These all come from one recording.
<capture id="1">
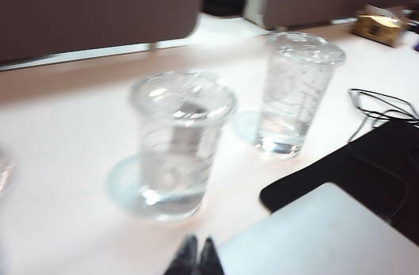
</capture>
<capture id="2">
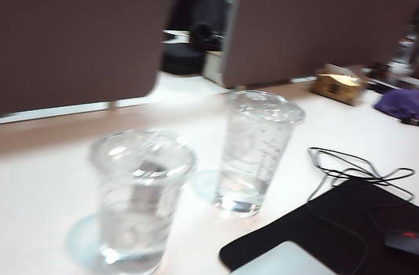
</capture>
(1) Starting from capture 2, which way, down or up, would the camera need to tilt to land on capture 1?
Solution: down
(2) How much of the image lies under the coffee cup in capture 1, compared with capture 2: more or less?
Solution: more
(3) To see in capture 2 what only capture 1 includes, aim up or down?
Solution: down
